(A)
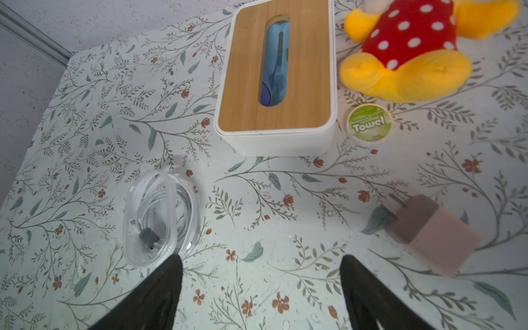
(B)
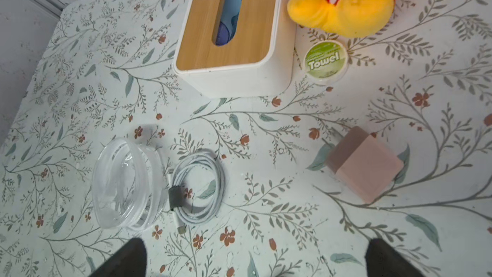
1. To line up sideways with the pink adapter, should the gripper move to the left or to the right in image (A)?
right
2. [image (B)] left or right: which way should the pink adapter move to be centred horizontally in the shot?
left
